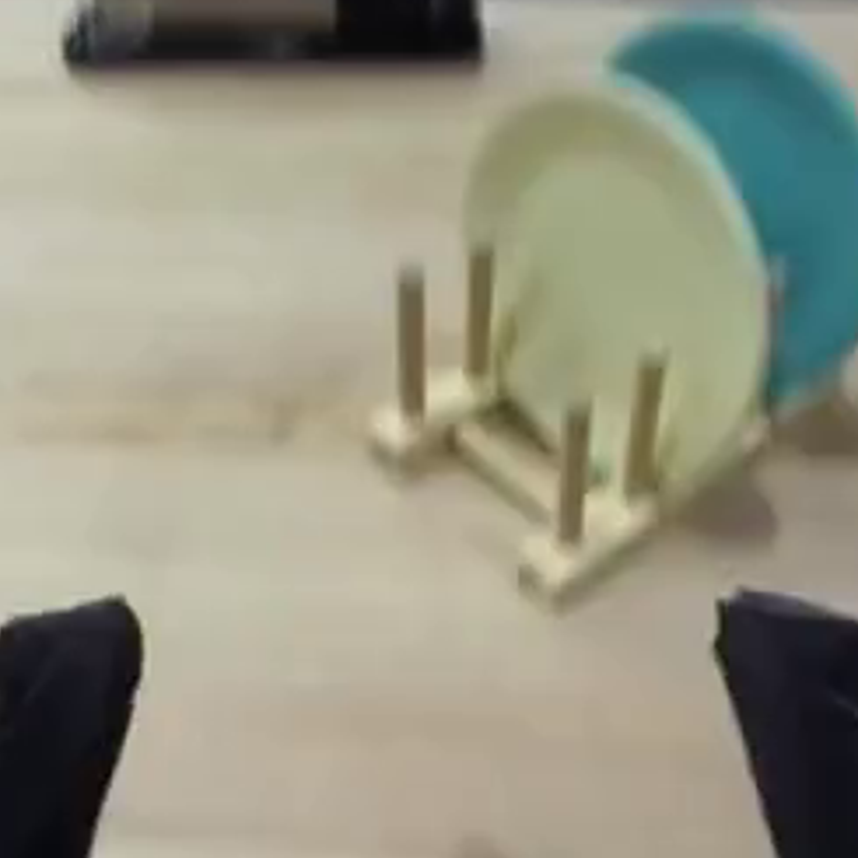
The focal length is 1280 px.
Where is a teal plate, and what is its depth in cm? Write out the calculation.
Position in the image: (796, 190)
Edge pixels: (704, 18), (855, 346)
Apparent size = sqrt((855 - 704)**2 + (346 - 18)**2) = 361 px
True size ~ 9.8 cm
Distance = focal length * true size / apparent size = 1280 * 9.8 / 361 = 34.7 cm
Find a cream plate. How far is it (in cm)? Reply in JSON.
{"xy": [618, 271], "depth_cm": 34.3}
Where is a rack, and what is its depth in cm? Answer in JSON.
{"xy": [492, 411], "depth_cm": 40.1}
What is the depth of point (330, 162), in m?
0.514
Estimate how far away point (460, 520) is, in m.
0.383
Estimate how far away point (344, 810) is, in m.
0.321
